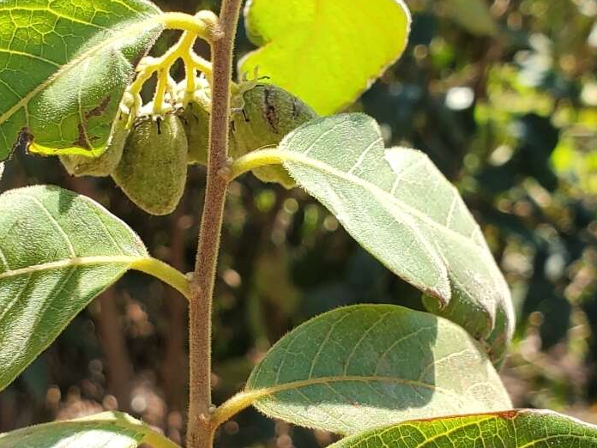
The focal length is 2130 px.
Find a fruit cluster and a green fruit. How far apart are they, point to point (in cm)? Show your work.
Fruit cluster: pixel (187, 136), depth ≈ 28.9 cm
Green fruit: pixel (266, 125), depth ≈ 29.0 cm
Offset across the image ≈ 1.1 cm
Depth offset = 29.0 - 28.9 = 0.1 cm
Straight-line distance = √(offset across the image² + depth offset²) = √(1.1² + 0.1²) = 1.1 cm
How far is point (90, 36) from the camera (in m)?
0.269
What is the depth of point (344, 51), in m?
0.293
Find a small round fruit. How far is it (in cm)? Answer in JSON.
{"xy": [153, 162], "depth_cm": 28.3}
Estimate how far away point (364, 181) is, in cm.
27.7
